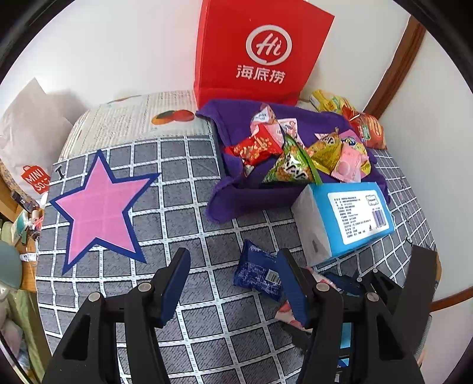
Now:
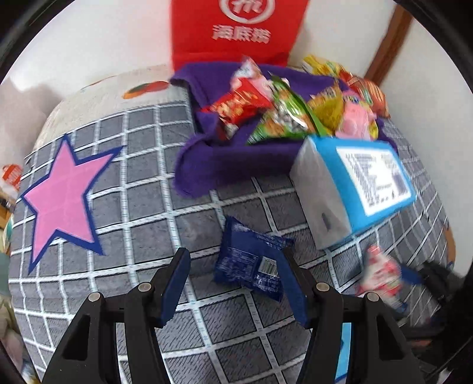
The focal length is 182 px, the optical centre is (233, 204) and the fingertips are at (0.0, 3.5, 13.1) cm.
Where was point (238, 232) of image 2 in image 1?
[252, 251]
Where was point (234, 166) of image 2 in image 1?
[251, 203]
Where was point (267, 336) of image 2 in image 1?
[268, 327]
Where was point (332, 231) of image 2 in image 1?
[319, 254]
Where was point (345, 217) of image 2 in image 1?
[328, 245]
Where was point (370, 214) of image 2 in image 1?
[348, 243]
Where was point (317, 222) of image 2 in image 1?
[309, 246]
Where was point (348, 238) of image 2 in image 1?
[331, 259]
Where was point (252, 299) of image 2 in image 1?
[258, 299]
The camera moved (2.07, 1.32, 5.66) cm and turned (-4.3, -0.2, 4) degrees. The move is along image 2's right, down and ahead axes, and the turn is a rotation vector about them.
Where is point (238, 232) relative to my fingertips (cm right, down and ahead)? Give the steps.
Match in image 1: (252, 251)
Lens distortion: too large to triangulate
Depth ~ 13.4 cm
Right of the camera = (x - centre x) * depth / focal length = (238 - 233) * 13.4 / 182 = 0.4 cm
Down from the camera = (y - centre y) * depth / focal length = (232 - 204) * 13.4 / 182 = 2.1 cm
From the fingertips = (right, down, depth) - fingertips = (0.4, 2.1, 13.4) - (0.0, 3.5, 13.1) = (0.4, -1.4, 0.3) cm
Between the fingers? maybe
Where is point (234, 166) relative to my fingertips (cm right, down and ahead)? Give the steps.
Match in image 1: (251, 203)
Lens distortion: small
With the camera's turn undone = (251, 203) rotated by (4.3, 0.2, -4) degrees = (251, 188)
Parallax in y = 188 - 166 = 22 px
Pixels from centre = 188 - 204 = -16 px
Depth = (focal length * move down - pixels from centre * move ahead) / parallax = (182 * 1.32 - (-16) * 5.66) / 22 = (240.24 - (-90.56)) / 22 = 330.8 / 22 = 15.0 cm
Right of the camera = (x - centre x) * depth / focal length = (234 - 233) * 15.0 / 182 = 0.1 cm
Down from the camera = (y - centre y) * depth / focal length = (166 - 204) * 15.0 / 182 = -3.1 cm
From the fingertips = (right, down, depth) - fingertips = (0.1, -3.1, 15.0) - (0.0, 3.5, 13.1) = (0.1, -6.6, 1.9) cm
Between the fingers? no
